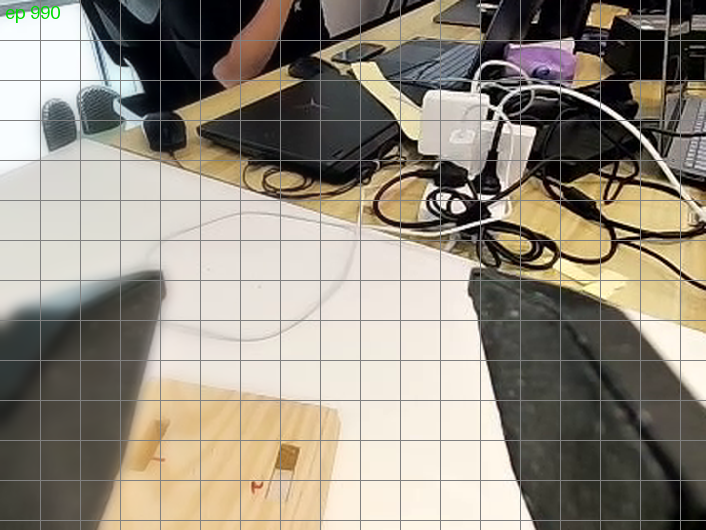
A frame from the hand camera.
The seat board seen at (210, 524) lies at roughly 26.6 cm from the camera.
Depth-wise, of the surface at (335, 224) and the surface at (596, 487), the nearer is the surface at (596, 487).
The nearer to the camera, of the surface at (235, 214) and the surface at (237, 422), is the surface at (237, 422).
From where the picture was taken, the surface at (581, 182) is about 55.9 cm away.
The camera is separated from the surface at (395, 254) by 45.3 cm.
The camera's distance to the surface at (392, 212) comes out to 50.6 cm.
